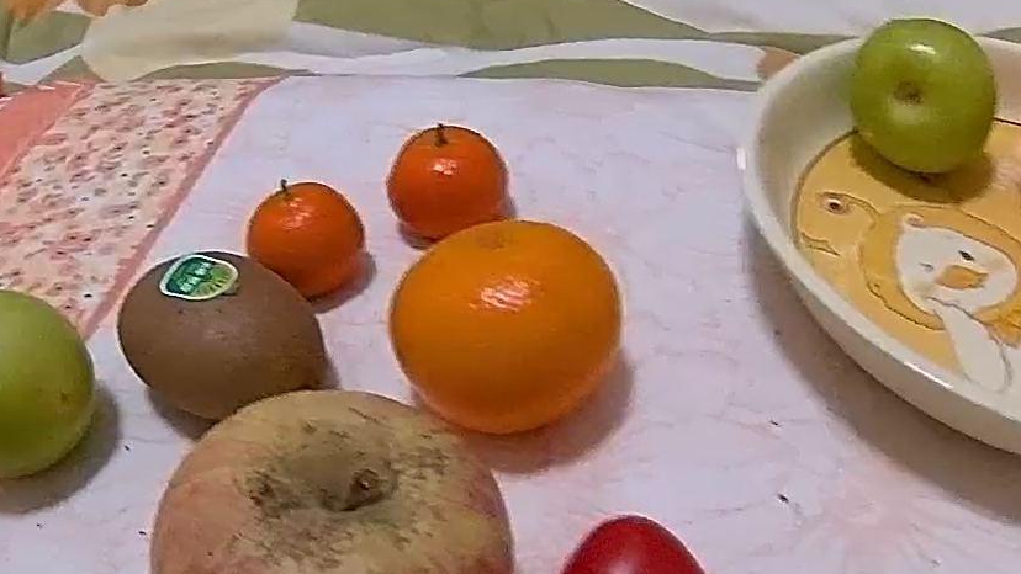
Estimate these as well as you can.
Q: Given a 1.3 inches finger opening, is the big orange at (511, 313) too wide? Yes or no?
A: yes
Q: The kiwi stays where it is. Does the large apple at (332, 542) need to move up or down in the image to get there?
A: up
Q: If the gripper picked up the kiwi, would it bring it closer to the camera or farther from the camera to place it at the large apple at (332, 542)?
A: closer
